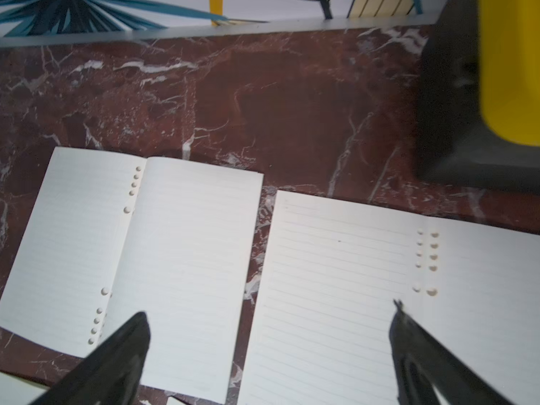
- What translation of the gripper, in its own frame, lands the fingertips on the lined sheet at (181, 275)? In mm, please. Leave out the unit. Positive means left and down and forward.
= [95, 110, 132]
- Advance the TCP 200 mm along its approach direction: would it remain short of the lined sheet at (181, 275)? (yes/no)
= no
